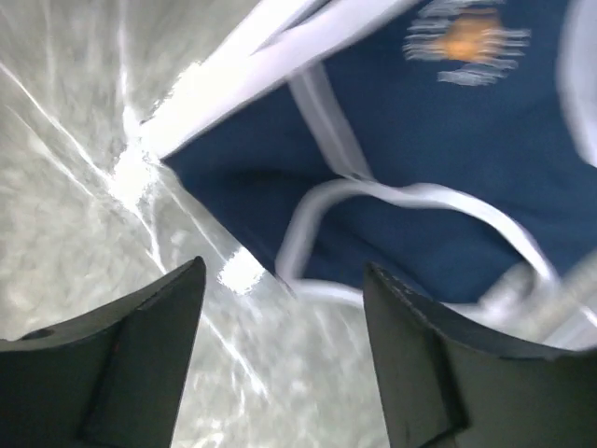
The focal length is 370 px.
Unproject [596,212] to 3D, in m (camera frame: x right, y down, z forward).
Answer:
(0.164, -0.008, 0.198)

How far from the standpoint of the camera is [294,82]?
0.543ft

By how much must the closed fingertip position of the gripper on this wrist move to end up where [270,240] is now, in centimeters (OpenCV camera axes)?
(-0.8, -1.1, 3.6)

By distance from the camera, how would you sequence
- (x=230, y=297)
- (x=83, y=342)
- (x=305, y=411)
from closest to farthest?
1. (x=83, y=342)
2. (x=230, y=297)
3. (x=305, y=411)

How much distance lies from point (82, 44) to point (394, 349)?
0.169 m

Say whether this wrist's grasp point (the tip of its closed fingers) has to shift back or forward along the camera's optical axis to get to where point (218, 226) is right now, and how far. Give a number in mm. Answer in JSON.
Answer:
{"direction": "forward", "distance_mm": 36}

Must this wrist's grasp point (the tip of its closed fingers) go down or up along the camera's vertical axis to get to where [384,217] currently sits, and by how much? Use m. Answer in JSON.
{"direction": "up", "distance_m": 0.022}

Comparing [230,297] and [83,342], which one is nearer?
[83,342]

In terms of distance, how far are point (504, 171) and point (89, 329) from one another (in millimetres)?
191

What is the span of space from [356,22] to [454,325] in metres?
0.136

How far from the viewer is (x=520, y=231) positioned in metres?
0.197

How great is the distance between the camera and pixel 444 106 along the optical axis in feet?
0.545

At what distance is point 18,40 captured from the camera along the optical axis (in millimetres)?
149

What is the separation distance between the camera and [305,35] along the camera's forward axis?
16.0 cm

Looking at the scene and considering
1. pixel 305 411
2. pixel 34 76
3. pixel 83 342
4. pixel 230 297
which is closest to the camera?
pixel 83 342

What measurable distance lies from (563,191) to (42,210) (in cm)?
26.5

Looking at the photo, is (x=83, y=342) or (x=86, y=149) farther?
(x=86, y=149)

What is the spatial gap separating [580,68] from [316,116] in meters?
0.132

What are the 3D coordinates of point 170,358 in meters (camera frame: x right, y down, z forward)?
(-0.038, 0.040, 0.109)

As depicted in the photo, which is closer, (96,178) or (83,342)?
(83,342)

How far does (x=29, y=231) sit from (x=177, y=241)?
0.070 m

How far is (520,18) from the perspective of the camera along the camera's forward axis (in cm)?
15.8

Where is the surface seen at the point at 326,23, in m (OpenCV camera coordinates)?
(0.013, -0.089, 0.159)

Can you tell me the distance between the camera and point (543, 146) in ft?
0.600

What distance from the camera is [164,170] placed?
0.173 metres

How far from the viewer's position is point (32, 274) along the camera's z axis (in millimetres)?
183

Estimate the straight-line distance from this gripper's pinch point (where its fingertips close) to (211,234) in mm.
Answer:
54
